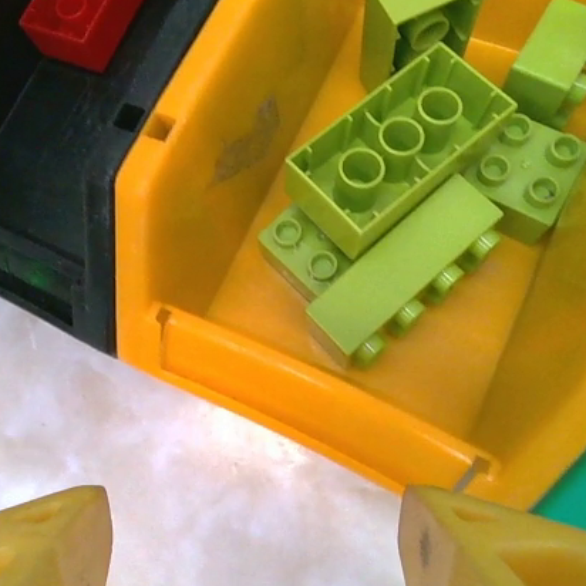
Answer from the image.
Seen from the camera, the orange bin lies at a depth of 16.2 cm.
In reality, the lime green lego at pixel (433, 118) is 3.4 cm wide.
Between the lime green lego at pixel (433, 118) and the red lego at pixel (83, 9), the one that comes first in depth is the lime green lego.
